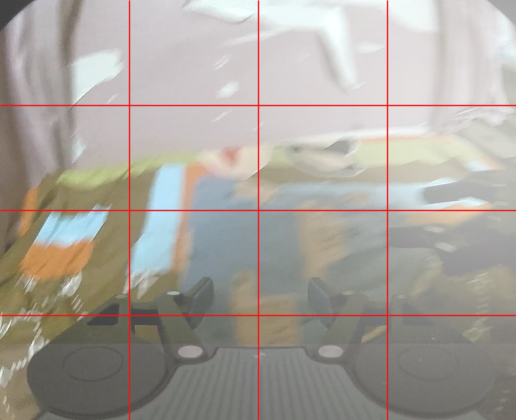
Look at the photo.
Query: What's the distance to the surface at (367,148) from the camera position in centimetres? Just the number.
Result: 40.7
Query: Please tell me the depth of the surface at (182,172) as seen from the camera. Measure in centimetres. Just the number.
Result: 34.1
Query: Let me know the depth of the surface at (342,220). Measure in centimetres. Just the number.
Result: 20.9
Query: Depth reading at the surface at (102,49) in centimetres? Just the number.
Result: 26.8
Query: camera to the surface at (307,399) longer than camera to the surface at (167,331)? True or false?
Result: False.
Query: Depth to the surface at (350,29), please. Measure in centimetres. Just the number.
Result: 35.9
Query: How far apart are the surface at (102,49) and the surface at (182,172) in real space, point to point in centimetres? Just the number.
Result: 29.5
